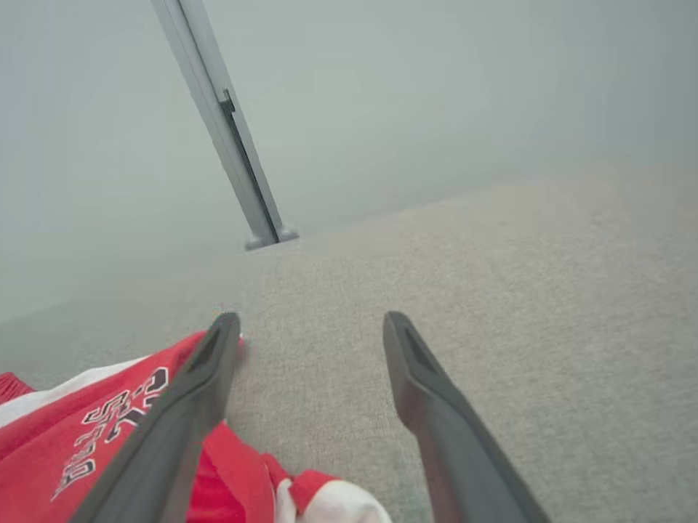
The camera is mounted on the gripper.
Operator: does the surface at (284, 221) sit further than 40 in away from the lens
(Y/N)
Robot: N
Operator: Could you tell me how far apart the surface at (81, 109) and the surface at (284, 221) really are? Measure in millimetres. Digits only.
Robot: 402
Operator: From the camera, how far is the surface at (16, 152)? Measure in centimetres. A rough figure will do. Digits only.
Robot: 60
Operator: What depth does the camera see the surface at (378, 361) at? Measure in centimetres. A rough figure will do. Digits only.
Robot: 21
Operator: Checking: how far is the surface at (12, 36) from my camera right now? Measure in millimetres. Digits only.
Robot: 514
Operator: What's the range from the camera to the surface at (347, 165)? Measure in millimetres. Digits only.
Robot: 678
